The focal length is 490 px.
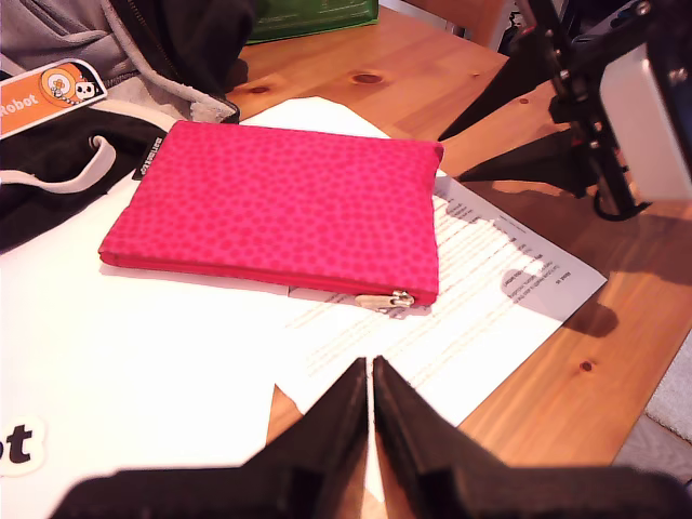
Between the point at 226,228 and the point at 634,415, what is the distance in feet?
0.810

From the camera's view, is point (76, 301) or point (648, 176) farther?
point (76, 301)

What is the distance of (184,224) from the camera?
29.5 centimetres

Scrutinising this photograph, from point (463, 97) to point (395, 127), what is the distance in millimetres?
90

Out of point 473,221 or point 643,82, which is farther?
point 473,221

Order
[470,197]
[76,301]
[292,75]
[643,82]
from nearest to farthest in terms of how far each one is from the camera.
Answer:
[643,82], [76,301], [470,197], [292,75]

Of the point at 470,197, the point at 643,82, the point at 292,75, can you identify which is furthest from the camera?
the point at 292,75

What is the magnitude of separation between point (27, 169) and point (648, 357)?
40.2 centimetres

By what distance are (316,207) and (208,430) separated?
14.3 cm

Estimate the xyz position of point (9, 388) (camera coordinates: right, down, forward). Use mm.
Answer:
(-172, 62, 245)

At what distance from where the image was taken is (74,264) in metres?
0.303

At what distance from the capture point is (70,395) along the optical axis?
245 mm

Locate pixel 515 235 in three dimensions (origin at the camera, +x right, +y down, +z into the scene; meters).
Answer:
(0.114, -0.021, 0.346)

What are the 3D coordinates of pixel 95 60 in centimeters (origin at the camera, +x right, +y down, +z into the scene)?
(-21.2, -16.9, 40.3)

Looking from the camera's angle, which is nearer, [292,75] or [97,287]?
[97,287]

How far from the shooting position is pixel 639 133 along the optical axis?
212mm

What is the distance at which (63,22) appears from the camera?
0.386 m

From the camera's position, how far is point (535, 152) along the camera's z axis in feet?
1.066

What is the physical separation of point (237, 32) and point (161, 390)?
1.037ft

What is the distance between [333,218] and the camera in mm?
300

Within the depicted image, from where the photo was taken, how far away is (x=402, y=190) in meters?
0.315

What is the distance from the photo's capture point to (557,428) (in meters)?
0.248

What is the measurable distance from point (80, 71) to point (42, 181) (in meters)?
0.128
